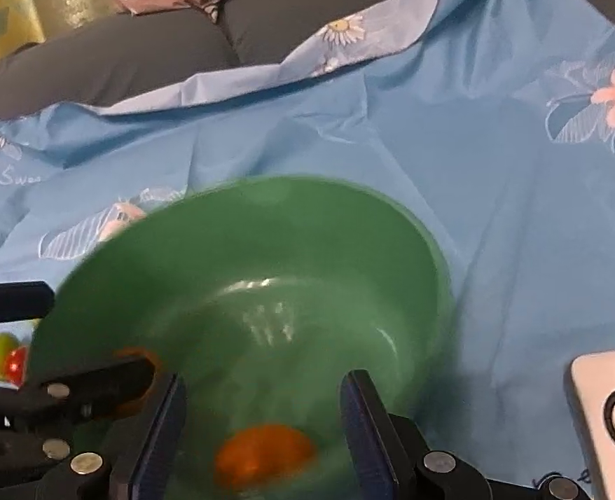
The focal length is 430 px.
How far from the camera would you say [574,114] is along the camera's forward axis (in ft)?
1.424

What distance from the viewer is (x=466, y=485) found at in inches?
2.60

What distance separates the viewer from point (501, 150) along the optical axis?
0.425 meters

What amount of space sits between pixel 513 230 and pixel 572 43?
14.46 inches

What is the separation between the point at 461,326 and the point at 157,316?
192 mm

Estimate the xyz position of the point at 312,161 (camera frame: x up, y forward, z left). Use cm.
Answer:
(9.1, 43.7, -0.6)

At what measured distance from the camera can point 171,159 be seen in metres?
0.498

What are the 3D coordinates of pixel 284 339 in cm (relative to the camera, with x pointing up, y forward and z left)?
(-5.4, 25.9, 1.4)

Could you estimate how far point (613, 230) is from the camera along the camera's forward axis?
30.1 centimetres

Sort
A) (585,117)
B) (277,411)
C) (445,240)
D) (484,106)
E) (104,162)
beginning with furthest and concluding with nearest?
(104,162)
(484,106)
(585,117)
(445,240)
(277,411)

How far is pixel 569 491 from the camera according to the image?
60 mm

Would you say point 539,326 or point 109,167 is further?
point 109,167

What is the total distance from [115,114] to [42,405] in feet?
1.871

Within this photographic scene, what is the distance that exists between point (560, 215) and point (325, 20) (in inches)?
17.26

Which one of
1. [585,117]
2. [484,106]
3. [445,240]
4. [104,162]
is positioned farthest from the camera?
[104,162]

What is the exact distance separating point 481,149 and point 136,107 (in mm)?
467

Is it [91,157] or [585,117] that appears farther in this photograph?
[91,157]

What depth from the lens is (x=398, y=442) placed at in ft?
0.264

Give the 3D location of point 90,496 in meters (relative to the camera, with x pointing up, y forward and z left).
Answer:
(-0.044, 0.060, 0.038)

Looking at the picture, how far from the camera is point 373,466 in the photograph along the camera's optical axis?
78 mm

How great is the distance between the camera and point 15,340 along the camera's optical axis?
272 millimetres

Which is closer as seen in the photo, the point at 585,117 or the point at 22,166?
the point at 585,117

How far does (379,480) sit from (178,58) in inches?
25.49
